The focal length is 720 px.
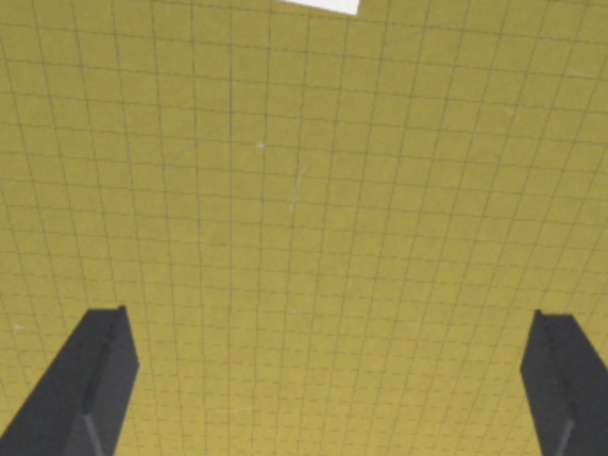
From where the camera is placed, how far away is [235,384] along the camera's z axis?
33.2 centimetres

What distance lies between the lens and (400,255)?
0.28 meters

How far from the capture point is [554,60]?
0.23m

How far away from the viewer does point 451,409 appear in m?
0.34

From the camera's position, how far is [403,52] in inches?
8.88

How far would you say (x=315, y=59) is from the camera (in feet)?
0.75

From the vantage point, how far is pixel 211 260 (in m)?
0.28

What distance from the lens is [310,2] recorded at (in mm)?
202
